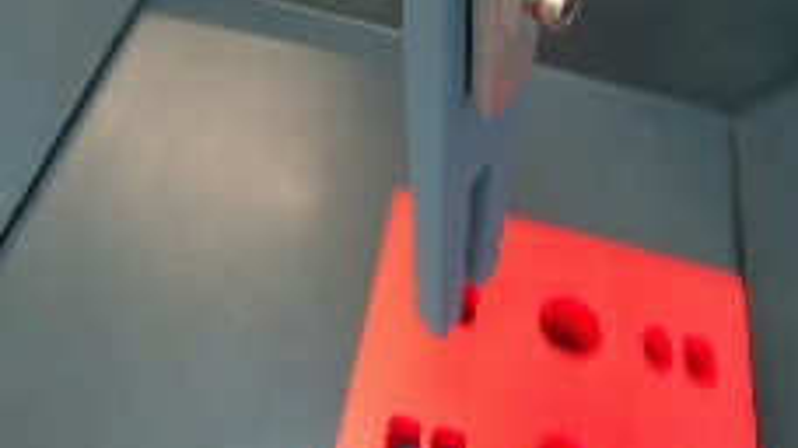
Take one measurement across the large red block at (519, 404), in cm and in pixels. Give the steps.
True span ≈ 23.1 cm
Edge pixels: (348, 404), (750, 404)
Apparent span = 750 − 348 = 402 px
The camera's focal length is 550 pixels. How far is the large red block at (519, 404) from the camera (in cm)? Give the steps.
Depth = focal length × true span / apparent span = 550 × 23.1 / 402 = 31.6 cm
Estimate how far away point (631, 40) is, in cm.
45.1
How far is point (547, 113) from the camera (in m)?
0.462
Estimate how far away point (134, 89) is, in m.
0.457
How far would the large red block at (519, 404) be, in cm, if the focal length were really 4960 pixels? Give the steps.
Depth = focal length × true span / apparent span = 4960 × 23.1 / 402 = 285.0 cm
